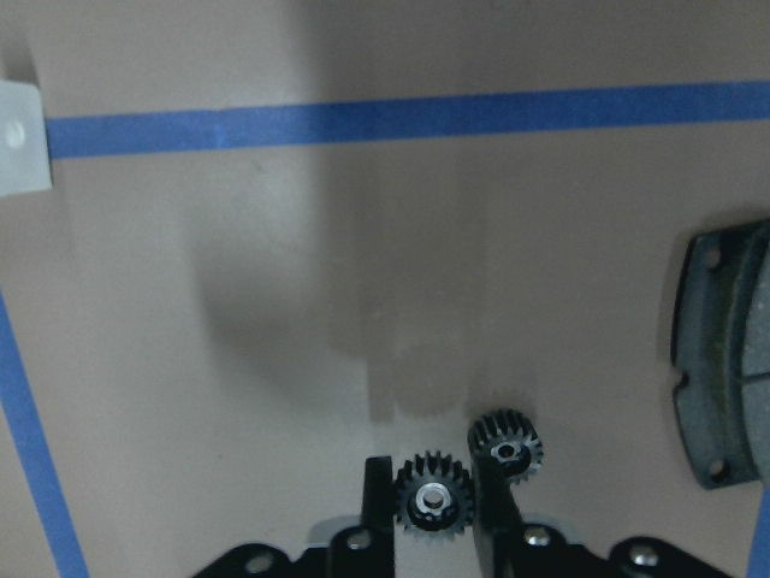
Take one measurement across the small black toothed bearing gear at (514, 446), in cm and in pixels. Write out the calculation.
Real span ≈ 2.3 cm
Endpoints: (477, 420), (540, 465)
Span in the image = √((540 − 477)² + (465 − 420)²) = 77 px
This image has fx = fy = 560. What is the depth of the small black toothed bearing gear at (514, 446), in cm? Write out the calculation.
Depth = focal length × real span / span in the image = 560 × 2.3 / 77 = 16.7 cm
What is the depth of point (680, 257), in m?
0.162
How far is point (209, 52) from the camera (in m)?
0.138
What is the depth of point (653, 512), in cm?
19.4
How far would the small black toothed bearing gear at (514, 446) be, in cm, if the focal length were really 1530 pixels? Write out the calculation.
Depth = focal length × real span / span in the image = 1530 × 2.3 / 77 = 45.7 cm
